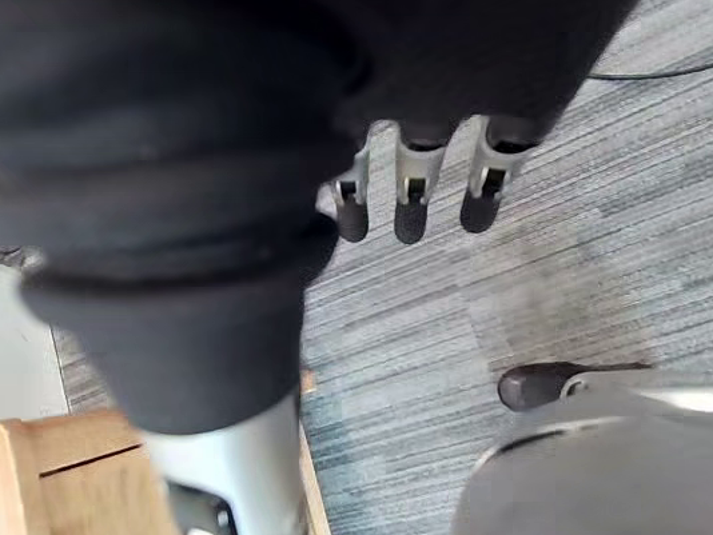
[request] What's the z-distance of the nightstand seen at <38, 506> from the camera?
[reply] roughly 0.250 m
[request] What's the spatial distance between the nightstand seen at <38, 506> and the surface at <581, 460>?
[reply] roughly 0.320 m
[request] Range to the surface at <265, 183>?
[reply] roughly 0.050 m
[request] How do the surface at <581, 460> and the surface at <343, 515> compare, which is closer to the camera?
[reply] the surface at <581, 460>
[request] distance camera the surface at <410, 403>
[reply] roughly 0.606 m
